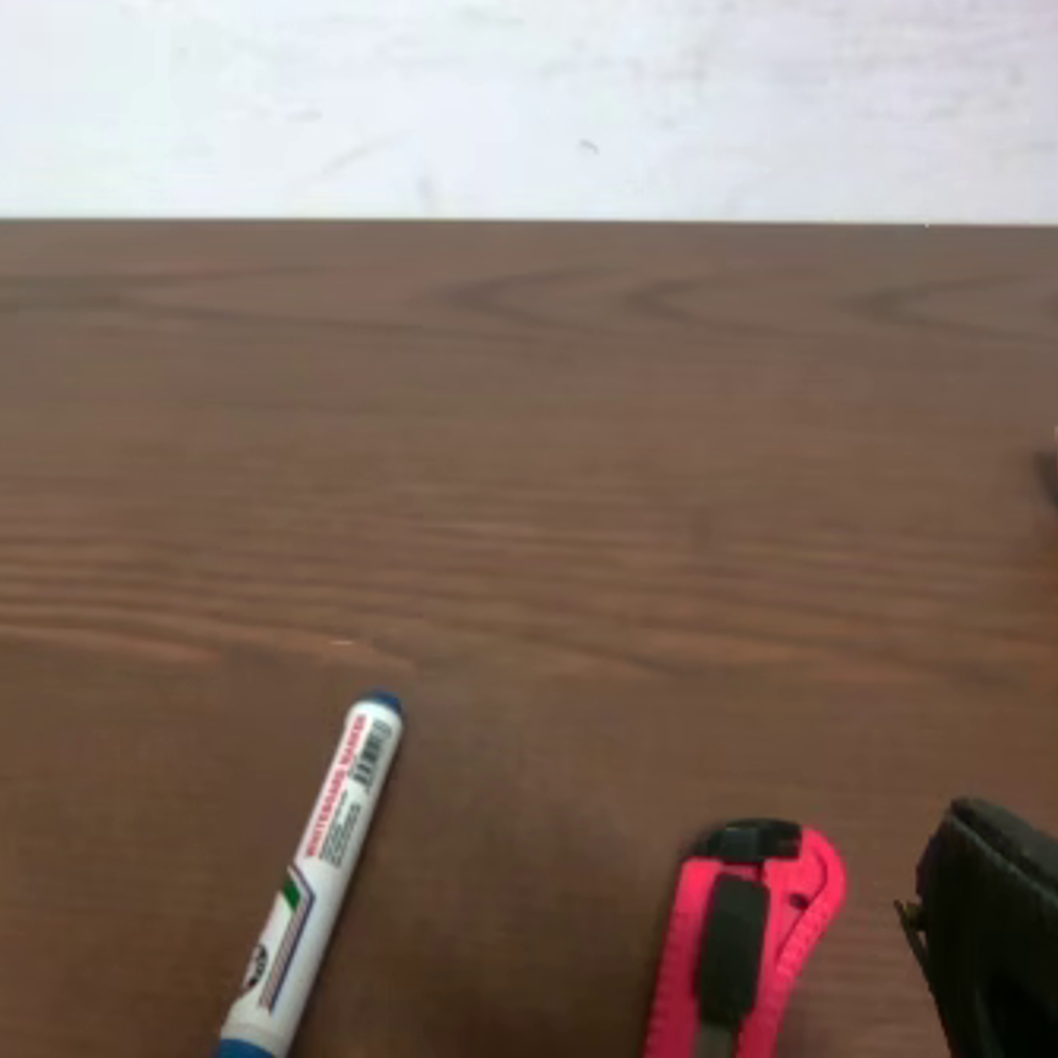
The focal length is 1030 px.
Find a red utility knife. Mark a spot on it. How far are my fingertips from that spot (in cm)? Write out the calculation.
Where the fingertips would meet: pixel (420, 853), depth ≈ 9.5 cm
Red utility knife: pixel (762, 866), depth ≈ 24.7 cm
Ahead = object depth − fingertip depth = 24.7 − 9.5 = 15.2 cm
Right of the fingertips ≈ 8.1 cm
Down from the fingertips ≈ 5.7 cm
Straight-line distance = √(ahead² + right² + down²) = √(15.2² + 8.1² + 5.7²) = 18.1 cm
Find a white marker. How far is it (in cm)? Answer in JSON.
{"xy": [285, 974], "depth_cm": 22.4}
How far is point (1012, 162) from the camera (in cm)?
53.9
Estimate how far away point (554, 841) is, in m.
0.265
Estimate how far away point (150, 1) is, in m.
0.532
